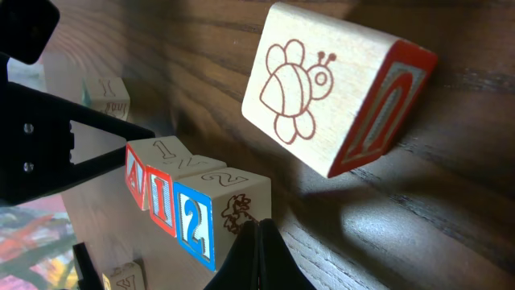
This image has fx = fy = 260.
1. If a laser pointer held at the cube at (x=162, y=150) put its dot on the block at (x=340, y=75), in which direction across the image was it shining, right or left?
right
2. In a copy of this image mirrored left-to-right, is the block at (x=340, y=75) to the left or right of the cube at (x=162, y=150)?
left
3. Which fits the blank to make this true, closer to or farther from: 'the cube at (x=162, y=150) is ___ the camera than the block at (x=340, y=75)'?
farther from
